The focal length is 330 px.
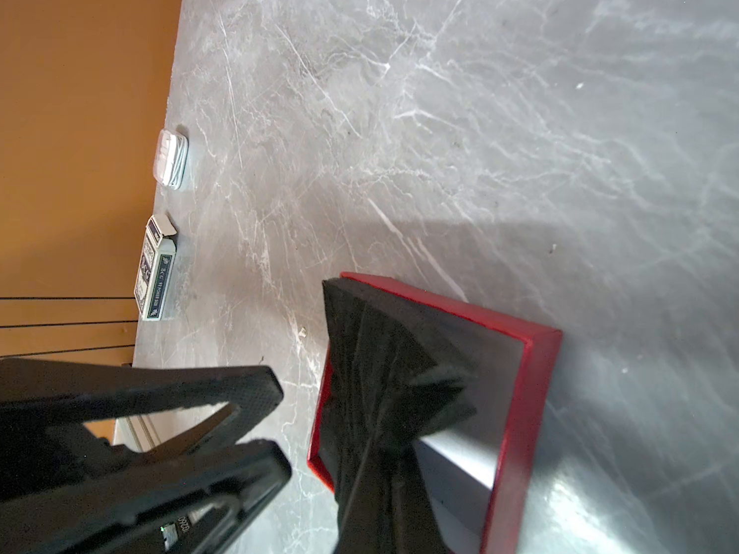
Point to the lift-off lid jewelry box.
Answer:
(537, 409)

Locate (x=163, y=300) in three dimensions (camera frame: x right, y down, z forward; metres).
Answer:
(-0.246, 0.025, 0.421)

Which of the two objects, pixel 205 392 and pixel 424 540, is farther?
pixel 205 392

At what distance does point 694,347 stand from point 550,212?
0.054 m

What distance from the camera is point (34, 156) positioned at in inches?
17.40

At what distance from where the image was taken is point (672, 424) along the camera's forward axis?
0.089 metres

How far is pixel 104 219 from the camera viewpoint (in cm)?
50.2

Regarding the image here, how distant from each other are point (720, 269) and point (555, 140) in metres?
0.059

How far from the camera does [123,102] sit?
48.4cm

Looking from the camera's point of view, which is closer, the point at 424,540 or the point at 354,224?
the point at 424,540

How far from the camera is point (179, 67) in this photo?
1.456 feet

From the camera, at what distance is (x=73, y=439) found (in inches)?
4.24

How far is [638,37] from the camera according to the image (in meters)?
0.096

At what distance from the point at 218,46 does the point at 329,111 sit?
0.755 ft

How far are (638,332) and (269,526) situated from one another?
243mm

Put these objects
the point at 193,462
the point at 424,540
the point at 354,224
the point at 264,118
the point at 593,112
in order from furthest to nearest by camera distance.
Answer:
the point at 264,118, the point at 354,224, the point at 593,112, the point at 193,462, the point at 424,540

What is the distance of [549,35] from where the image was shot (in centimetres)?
11.5

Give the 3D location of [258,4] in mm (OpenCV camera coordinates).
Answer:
(-95, -221, 286)
